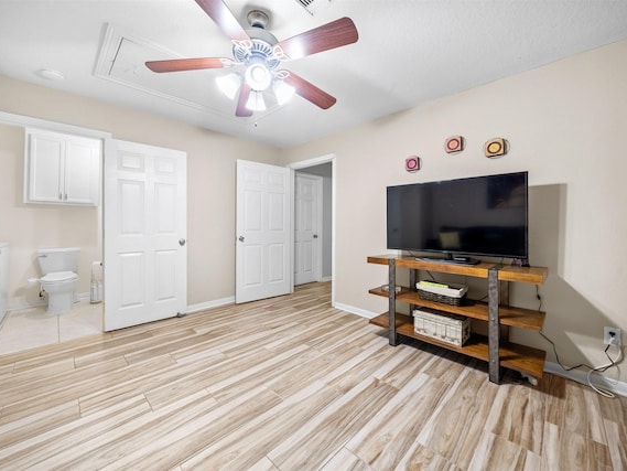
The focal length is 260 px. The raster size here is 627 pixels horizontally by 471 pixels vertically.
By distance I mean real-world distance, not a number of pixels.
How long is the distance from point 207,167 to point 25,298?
2968 millimetres

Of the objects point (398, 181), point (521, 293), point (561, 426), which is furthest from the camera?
point (398, 181)

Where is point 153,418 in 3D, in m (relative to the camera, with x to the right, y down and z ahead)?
(-0.91, 1.04, 1.47)

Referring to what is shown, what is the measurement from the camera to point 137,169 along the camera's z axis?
282 centimetres

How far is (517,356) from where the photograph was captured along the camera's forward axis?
6.17 feet

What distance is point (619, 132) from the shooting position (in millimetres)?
1750

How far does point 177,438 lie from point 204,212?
2.57 m

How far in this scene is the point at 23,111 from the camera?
2244mm

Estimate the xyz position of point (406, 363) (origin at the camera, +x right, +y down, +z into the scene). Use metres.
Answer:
(0.74, 1.02, 2.10)

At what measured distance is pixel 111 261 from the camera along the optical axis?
2.67 metres

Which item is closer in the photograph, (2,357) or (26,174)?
(2,357)

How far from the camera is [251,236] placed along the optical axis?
3706 mm

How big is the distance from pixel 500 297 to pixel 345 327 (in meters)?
1.45

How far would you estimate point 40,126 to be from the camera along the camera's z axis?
7.59ft

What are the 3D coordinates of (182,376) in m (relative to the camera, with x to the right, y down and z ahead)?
(-0.96, 1.03, 1.88)

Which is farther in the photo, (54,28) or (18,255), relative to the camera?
(18,255)

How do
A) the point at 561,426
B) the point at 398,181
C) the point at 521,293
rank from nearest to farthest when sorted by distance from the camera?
the point at 561,426 → the point at 521,293 → the point at 398,181

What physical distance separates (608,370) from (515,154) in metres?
1.63

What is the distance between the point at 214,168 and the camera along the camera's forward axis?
345cm

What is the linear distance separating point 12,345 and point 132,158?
204 centimetres

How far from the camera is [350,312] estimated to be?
329 cm

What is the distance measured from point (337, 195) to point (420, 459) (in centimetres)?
268

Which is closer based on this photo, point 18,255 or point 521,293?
point 521,293
